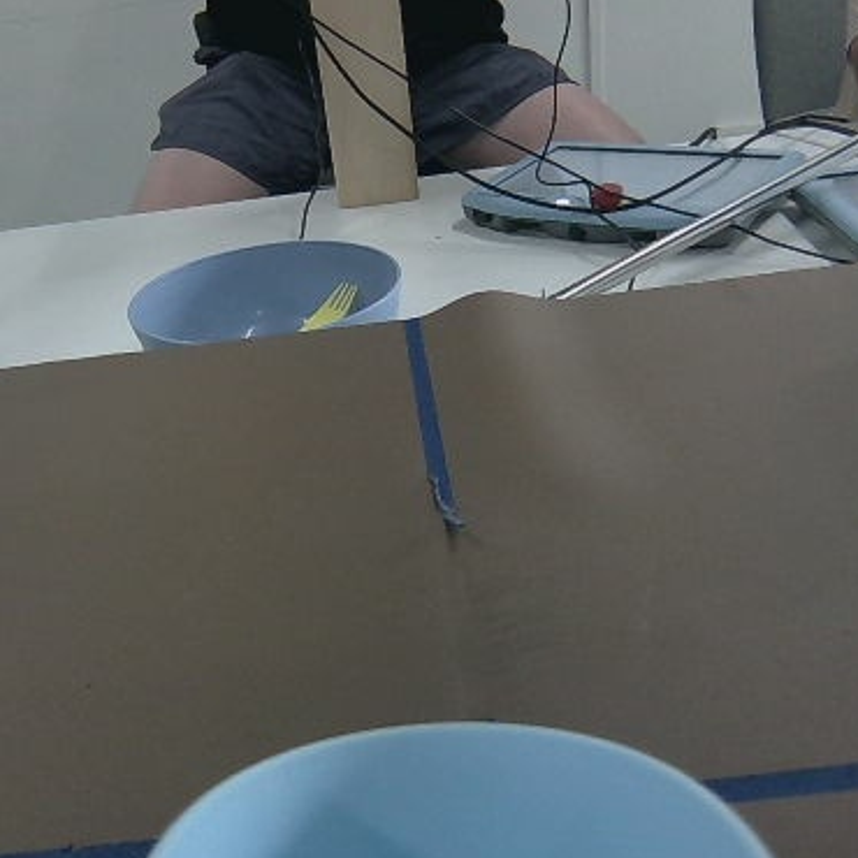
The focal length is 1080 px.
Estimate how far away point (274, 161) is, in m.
1.407
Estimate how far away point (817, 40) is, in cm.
164.1
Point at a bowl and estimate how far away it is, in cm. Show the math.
Position in the image: (253, 291)
Endpoints: (129, 308), (398, 272)
Apparent span = √((398 - 129)² + (308 - 272)²) = 271 px
Physical span ≈ 19.4 cm
Depth = focal length · physical span / apparent span = 1080 · 19.4 / 271 = 77.3 cm
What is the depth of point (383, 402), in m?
0.578
